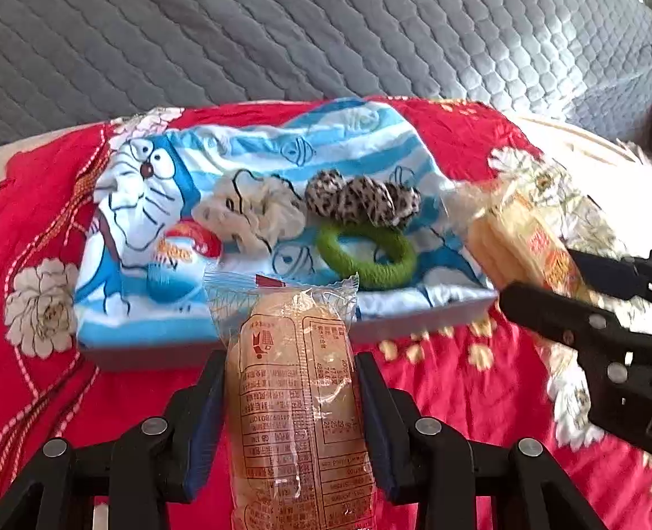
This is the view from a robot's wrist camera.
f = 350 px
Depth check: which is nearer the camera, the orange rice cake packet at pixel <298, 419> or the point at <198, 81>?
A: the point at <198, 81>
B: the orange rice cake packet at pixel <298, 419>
B

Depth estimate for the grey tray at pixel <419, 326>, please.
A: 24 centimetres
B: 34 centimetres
A

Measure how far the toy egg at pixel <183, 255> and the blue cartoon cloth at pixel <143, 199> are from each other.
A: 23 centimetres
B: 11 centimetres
B

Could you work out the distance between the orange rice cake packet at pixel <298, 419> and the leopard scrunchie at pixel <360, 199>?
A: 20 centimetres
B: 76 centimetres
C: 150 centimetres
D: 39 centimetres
A

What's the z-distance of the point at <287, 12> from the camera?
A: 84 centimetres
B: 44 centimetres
B

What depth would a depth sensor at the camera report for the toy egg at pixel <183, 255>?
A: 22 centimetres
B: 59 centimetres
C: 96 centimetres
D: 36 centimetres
A

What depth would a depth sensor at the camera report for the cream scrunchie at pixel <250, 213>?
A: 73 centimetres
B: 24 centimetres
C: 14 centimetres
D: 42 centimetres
B

